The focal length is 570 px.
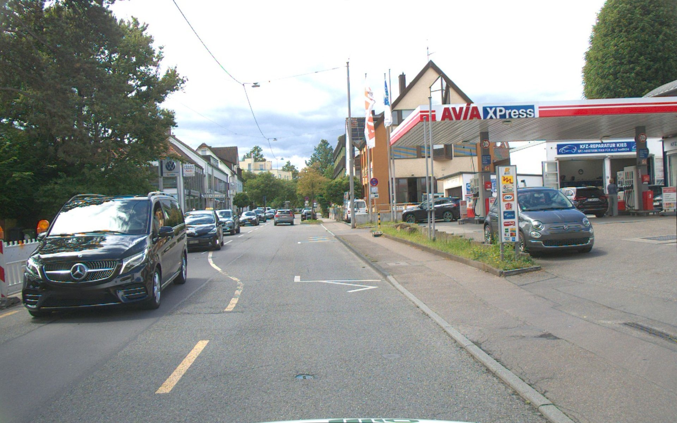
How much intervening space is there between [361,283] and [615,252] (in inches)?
222

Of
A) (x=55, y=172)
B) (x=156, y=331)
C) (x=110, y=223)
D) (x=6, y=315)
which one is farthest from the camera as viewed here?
(x=55, y=172)

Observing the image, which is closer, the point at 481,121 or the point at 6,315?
the point at 6,315

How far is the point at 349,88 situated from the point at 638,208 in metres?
20.6

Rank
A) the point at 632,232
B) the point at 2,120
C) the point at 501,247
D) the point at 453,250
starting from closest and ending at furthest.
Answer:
1. the point at 501,247
2. the point at 453,250
3. the point at 632,232
4. the point at 2,120

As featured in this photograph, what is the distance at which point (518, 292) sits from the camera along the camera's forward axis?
9810 mm

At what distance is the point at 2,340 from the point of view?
23.6 ft

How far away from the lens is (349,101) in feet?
131

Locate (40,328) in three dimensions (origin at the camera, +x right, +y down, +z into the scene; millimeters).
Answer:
(-4220, 1592, 7908)

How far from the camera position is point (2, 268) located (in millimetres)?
10448

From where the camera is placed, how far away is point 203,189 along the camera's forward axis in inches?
2782

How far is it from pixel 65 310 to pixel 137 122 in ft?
75.3

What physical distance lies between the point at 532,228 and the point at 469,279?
2.45 meters

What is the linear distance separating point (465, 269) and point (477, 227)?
11.1 metres

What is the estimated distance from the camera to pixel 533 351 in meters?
6.04

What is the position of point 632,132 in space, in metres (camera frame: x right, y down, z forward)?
(14.16, -3.53, 27.97)

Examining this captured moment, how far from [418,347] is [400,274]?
242 inches

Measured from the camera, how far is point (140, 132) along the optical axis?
29.7 metres

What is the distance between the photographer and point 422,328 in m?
7.55

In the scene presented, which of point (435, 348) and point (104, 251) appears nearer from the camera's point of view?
point (435, 348)

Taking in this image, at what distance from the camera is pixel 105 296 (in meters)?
8.55

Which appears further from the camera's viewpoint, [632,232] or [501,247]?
[632,232]

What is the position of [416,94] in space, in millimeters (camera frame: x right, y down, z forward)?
(6518, -9758, 51444)
